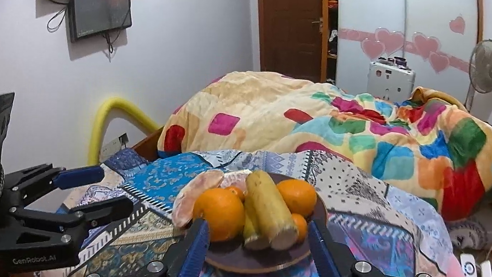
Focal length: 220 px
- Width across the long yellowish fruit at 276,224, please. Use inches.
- about 1.3 in
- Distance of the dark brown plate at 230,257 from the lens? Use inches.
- about 9.7 in
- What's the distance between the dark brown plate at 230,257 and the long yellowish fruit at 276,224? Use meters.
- about 0.077 m
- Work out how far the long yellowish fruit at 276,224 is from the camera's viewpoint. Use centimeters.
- about 21.5 cm
